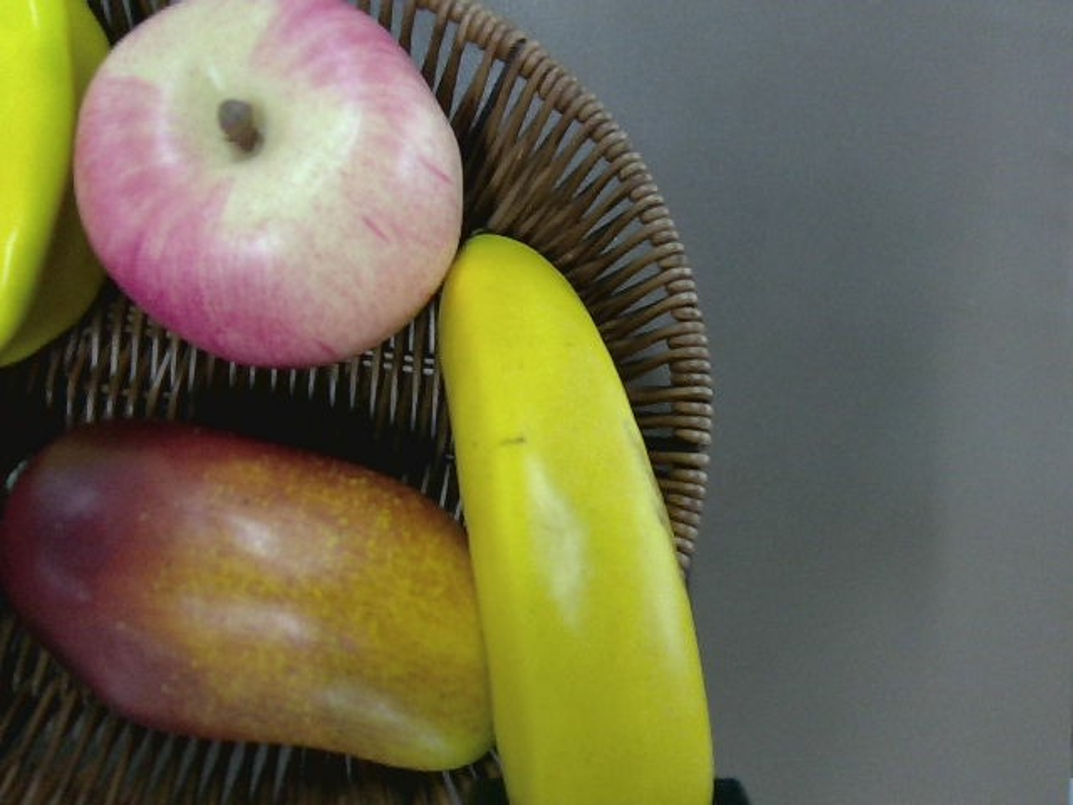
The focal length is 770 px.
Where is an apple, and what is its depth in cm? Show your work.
Pixel: (270, 160)
Edge pixels: (76, 183), (461, 183)
Size in the image = 461 − 76 = 385 px
True size ≈ 7.6 cm
Distance from the camera = focal length × true size / size in the image = 770 × 7.6 / 385 = 15.2 cm
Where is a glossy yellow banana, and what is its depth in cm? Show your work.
Pixel: (587, 616)
Edge pixels: (470, 537), (664, 509)
Size in the image = √((664 − 470)² + (537 − 509)²) = 196 px
True size ≈ 3.6 cm
Distance from the camera = focal length × true size / size in the image = 770 × 3.6 / 196 = 14.1 cm
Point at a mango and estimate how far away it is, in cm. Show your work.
Pixel: (240, 587)
Edge pixels: (230, 738), (274, 444)
Size in the image = √((274 − 230)² + (738 − 444)²) = 297 px
True size ≈ 6.2 cm
Distance from the camera = focal length × true size / size in the image = 770 × 6.2 / 297 = 16.1 cm
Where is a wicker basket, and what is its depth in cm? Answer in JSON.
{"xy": [557, 180], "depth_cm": 20.4}
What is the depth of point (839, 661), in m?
0.227
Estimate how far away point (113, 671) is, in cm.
15.6
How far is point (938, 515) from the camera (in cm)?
23.2
